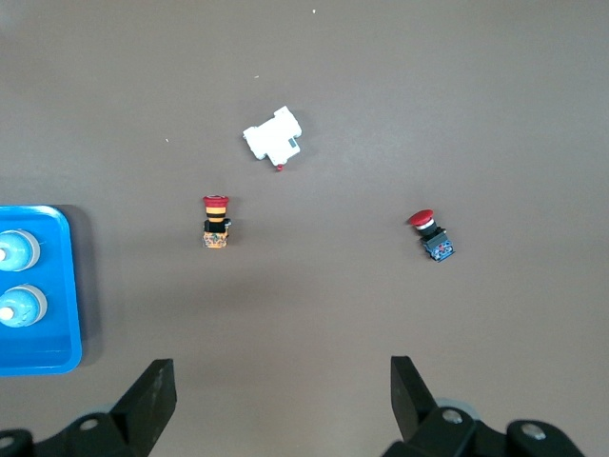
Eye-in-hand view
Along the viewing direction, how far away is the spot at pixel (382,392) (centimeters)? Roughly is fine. Approximately 62 cm.
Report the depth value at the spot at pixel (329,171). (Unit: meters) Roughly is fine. It's 0.57 m away.
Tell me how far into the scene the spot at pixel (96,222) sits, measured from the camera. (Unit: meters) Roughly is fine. About 0.57 m.
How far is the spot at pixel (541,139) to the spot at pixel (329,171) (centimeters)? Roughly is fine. That's roughly 34 cm.
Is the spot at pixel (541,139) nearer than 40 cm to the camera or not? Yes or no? No.
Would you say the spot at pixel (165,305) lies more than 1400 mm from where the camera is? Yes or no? No.
